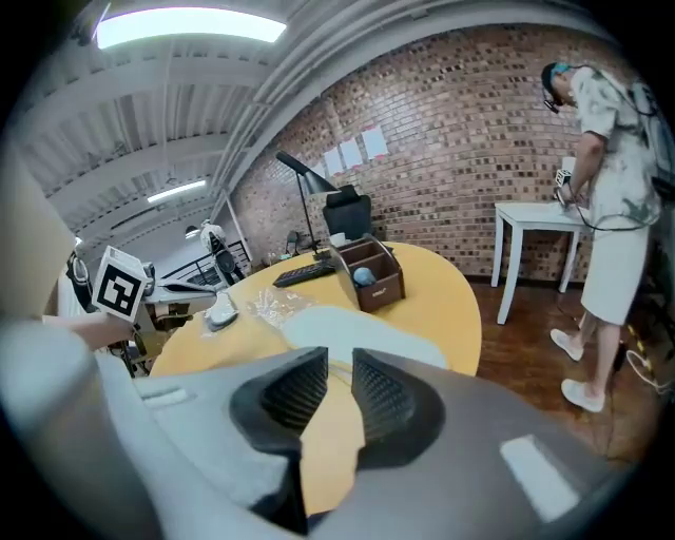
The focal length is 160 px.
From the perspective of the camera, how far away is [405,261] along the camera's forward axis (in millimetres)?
473

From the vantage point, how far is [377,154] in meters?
1.364

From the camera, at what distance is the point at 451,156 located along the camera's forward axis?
0.996 m

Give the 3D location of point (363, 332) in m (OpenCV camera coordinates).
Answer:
(0.034, 0.091, 0.217)

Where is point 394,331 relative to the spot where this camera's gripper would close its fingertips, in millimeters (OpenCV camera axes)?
(84, 33, 99)

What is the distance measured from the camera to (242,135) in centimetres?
183.4

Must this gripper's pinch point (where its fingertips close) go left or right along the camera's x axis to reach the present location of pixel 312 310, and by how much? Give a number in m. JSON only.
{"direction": "left", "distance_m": 0.045}

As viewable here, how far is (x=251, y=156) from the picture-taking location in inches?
97.52

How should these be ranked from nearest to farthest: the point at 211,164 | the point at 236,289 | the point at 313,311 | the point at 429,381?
the point at 429,381
the point at 313,311
the point at 236,289
the point at 211,164

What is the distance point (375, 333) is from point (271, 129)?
3.068 meters

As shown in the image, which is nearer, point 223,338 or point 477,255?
point 223,338

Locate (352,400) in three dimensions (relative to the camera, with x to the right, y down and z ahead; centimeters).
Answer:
(1.6, 15.7, 15.9)

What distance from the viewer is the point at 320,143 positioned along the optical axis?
164.9 centimetres

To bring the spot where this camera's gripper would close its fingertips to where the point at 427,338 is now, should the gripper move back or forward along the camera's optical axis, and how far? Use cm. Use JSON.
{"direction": "forward", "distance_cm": 10.1}

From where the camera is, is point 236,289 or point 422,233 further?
point 422,233

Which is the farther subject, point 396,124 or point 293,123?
point 293,123

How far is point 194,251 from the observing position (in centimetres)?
393.4

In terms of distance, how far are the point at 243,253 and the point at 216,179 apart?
213.6 cm

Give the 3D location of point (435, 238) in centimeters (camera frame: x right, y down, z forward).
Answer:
(93.9, -29.9, 141.3)

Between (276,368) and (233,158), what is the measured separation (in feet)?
12.455

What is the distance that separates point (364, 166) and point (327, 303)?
64.80 inches

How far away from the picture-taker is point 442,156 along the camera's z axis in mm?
1043

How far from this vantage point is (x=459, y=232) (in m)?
1.244

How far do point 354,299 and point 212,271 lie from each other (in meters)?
4.977

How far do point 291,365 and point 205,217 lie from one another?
6376mm

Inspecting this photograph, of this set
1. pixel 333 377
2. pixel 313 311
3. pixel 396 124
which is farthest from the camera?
pixel 396 124

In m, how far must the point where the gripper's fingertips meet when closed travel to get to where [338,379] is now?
0.128
